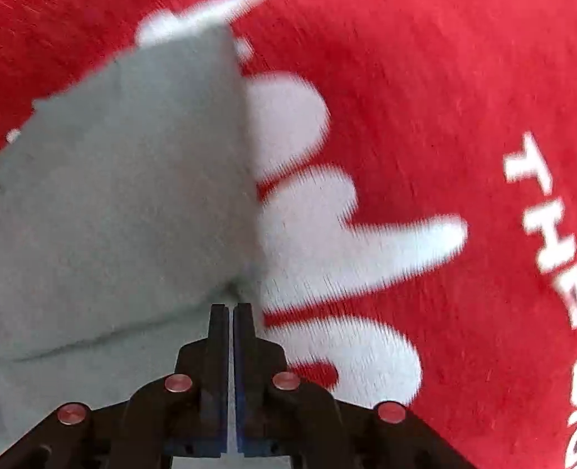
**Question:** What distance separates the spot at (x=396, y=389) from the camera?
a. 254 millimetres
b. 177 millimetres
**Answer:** b.

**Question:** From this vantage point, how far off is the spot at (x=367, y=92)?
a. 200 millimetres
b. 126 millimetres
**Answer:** a.

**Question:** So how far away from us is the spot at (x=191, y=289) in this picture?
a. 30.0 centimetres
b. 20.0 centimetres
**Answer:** b.

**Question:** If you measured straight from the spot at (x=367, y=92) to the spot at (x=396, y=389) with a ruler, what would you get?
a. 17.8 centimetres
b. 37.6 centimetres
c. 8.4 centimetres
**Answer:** a.

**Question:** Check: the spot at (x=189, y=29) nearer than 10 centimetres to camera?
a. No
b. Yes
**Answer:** a.

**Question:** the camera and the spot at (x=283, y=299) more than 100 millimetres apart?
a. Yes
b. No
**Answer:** a.

